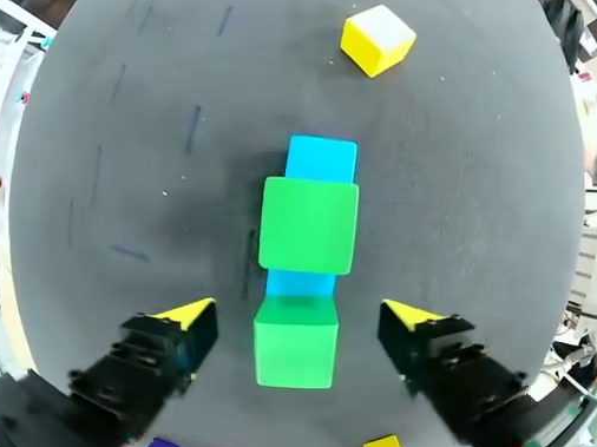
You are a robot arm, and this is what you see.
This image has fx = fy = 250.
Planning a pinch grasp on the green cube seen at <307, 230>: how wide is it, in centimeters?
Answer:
3.0 cm
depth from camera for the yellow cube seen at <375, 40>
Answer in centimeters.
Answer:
10.4 cm
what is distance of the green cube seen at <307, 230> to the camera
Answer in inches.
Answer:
3.1 in
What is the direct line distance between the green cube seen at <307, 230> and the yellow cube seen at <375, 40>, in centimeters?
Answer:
10.7 cm
